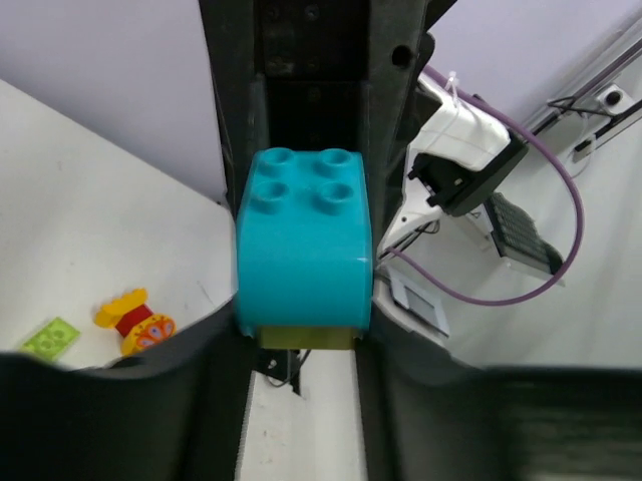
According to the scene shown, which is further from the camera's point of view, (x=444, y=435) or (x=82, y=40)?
(x=82, y=40)

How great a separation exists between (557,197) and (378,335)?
3.355 ft

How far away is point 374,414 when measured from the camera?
0.074 meters

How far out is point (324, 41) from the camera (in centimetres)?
14.8

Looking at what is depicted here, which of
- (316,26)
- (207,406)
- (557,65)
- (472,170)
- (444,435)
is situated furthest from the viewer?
(557,65)

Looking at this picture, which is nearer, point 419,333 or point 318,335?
point 318,335

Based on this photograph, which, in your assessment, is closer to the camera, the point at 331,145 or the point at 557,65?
the point at 331,145

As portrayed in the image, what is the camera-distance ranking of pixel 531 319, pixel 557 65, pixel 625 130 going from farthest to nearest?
pixel 531 319 > pixel 625 130 > pixel 557 65

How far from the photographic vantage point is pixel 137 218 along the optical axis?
2.068ft

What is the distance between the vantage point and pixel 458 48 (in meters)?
0.672

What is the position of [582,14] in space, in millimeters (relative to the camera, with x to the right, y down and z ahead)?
(443, -386, 655)

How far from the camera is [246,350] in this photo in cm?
11.7

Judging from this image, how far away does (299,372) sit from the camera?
0.653m

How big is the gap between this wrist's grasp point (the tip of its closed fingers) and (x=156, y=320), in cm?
40.4

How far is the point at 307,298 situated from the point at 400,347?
0.026 metres

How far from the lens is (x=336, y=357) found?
0.747 m

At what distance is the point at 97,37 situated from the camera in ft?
2.023

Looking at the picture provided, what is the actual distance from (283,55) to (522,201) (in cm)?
94.3

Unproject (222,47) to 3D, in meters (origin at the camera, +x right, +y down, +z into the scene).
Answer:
(-0.034, -0.068, 0.135)

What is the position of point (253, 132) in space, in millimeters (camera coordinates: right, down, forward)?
(-23, -38, 137)

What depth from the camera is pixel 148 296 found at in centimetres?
55.0

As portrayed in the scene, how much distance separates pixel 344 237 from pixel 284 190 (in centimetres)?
2.1

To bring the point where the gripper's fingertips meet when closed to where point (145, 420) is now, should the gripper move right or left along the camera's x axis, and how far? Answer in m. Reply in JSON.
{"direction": "left", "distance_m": 0.018}

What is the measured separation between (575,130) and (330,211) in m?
0.829

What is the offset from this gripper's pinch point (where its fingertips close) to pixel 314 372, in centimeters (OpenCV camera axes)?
(-0.3, 20.6, 53.0)

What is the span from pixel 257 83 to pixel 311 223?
0.233 feet

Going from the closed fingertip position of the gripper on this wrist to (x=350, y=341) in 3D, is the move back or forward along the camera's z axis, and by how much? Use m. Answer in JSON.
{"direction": "back", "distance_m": 0.032}
